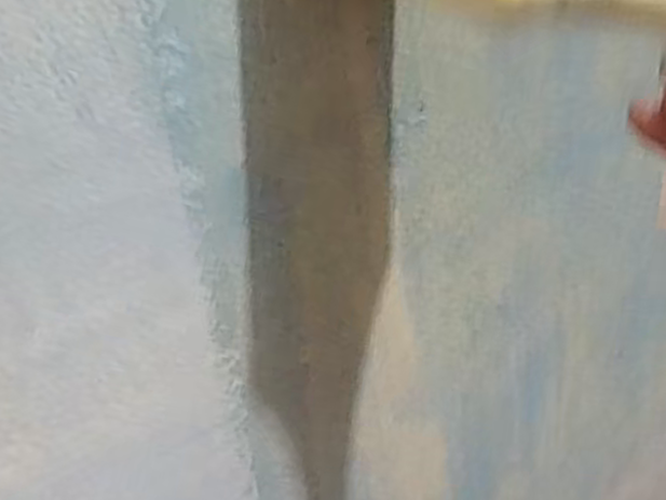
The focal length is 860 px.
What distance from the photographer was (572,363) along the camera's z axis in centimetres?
49.1

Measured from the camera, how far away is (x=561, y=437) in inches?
19.76

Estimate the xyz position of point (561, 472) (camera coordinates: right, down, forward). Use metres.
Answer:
(0.140, 0.137, 0.512)

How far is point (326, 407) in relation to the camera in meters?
0.34

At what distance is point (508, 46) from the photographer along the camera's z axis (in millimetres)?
366

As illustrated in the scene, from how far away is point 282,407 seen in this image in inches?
12.71

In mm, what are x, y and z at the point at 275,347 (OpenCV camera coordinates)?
(-19, 35, 313)

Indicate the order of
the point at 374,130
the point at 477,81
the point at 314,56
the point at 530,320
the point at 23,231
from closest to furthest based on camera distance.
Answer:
the point at 23,231 < the point at 314,56 < the point at 374,130 < the point at 477,81 < the point at 530,320

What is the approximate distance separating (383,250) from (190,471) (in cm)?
11.1

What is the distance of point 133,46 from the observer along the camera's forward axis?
0.25 m

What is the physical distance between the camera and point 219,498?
0.31 metres

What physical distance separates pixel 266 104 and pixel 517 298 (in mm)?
198

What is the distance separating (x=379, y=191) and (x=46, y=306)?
0.440 ft

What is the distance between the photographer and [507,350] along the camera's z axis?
435 mm

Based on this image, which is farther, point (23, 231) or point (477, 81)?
point (477, 81)

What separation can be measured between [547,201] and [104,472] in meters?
0.25

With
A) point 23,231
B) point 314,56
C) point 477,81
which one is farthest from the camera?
point 477,81

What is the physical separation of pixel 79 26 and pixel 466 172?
186mm

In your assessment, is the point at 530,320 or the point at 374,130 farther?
the point at 530,320

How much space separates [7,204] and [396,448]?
0.693 feet

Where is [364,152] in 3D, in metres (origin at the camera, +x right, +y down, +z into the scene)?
(0.012, -0.036, 0.323)

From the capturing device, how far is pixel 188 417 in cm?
29.2

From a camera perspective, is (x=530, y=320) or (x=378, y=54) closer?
(x=378, y=54)
